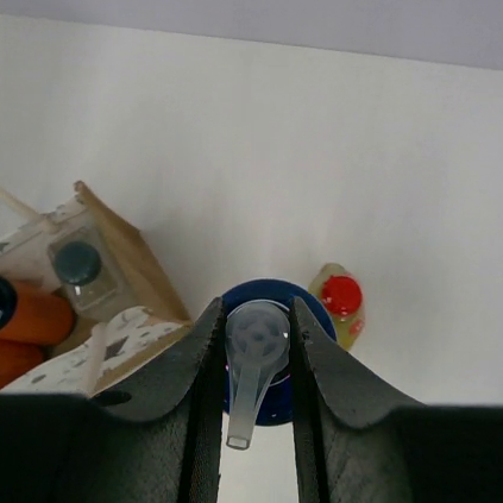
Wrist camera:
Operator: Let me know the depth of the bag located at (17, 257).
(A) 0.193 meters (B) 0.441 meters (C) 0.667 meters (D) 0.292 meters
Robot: B
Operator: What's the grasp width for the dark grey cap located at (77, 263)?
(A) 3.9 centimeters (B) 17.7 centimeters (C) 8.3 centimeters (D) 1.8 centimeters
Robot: A
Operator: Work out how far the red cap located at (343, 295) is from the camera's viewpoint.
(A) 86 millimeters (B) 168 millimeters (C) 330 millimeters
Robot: C
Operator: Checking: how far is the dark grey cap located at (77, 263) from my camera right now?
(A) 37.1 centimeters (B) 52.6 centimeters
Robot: A
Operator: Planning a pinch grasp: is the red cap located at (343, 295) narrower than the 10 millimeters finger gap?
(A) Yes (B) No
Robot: B
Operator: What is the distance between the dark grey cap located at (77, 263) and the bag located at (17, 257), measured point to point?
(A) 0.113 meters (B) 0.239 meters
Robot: A
